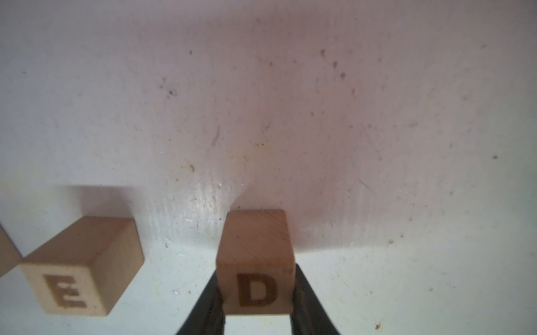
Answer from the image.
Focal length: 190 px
Sideways and up-down adjustment to point the claw at the small light-wood cube at x=81, y=270? (in centimeters) Leave out the unit. Positive means right and up. -> [-7.4, 1.8]
Looking at this photo, what's the depth of the small light-wood cube at x=81, y=270? (in centimeters) Leave out the unit. -> 7.7
